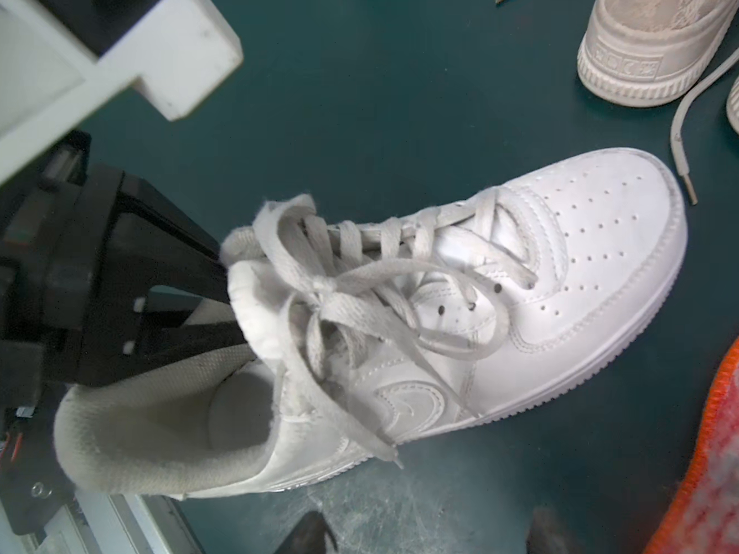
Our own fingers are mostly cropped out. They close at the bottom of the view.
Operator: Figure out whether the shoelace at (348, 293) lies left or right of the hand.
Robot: Left
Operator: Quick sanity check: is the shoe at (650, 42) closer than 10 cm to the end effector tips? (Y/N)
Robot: N
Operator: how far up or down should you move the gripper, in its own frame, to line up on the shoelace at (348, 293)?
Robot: 0.040 m up
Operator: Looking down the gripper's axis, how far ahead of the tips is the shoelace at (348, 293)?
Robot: 0.055 m
